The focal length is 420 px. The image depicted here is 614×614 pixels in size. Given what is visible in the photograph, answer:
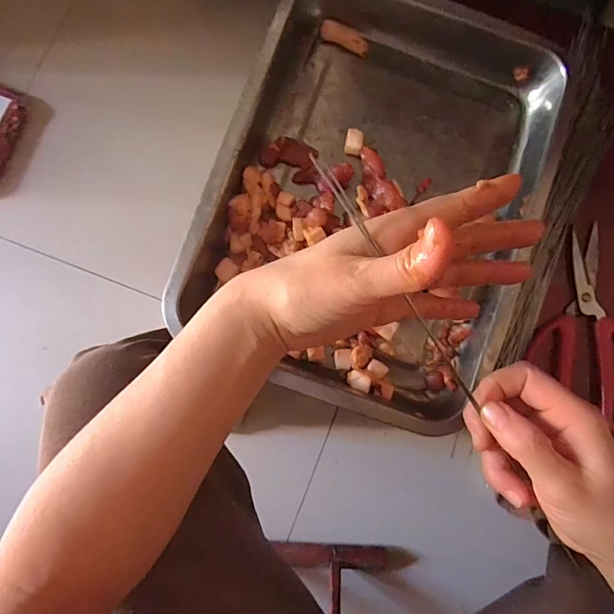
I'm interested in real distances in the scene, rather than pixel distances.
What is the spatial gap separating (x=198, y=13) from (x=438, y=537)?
1268 mm

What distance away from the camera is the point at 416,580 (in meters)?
0.718

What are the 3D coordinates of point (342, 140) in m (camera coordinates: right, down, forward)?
(0.033, -0.150, 0.380)

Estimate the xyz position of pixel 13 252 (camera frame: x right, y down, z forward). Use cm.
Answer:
(-62.0, -11.4, 91.9)

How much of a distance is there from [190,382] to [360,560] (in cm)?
66.5

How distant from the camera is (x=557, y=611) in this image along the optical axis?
36.0 centimetres

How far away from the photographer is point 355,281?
20.0 cm

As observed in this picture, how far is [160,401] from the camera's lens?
0.756 ft

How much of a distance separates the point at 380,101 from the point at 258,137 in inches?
4.67

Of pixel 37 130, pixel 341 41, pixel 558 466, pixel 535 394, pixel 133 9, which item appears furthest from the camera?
pixel 133 9

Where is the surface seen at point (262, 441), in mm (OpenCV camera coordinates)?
(-82, 253, 774)

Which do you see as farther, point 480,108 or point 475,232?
point 480,108

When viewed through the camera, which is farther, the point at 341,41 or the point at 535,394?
the point at 341,41

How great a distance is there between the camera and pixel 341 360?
0.351 m

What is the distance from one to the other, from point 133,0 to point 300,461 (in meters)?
1.103

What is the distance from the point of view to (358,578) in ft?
2.419

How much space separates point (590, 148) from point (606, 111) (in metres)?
0.042

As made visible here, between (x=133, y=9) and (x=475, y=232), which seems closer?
(x=475, y=232)

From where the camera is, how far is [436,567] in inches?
28.18

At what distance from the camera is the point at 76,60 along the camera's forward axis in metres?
0.978

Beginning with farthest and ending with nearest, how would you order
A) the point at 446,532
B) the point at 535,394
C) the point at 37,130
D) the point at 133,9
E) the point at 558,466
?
the point at 133,9, the point at 37,130, the point at 446,532, the point at 535,394, the point at 558,466

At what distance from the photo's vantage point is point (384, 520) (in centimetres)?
75.1

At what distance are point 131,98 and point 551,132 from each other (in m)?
1.007
